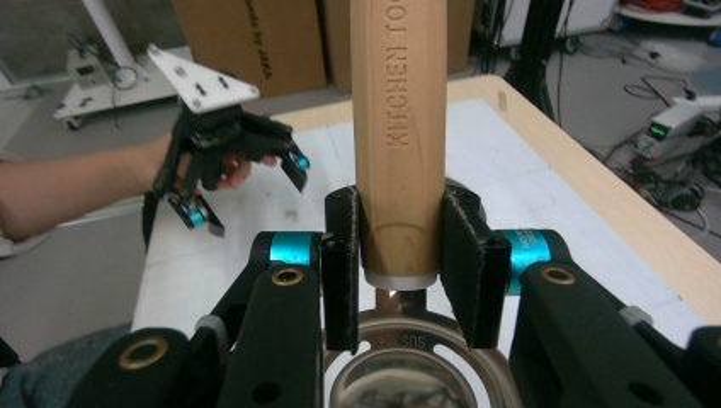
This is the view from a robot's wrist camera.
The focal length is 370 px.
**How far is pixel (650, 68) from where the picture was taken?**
190.6cm or so.

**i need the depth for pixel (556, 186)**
Roughly 44.7cm.

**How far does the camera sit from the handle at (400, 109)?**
The camera is 9.4cm from the handle at (400, 109).

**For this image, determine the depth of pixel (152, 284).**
Depth: 38.6cm.

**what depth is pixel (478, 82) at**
It's about 68.0cm away.

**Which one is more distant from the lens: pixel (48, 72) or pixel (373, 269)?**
Pixel (48, 72) is the farther one.

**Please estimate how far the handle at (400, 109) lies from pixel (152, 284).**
Somewhere around 38.7cm.

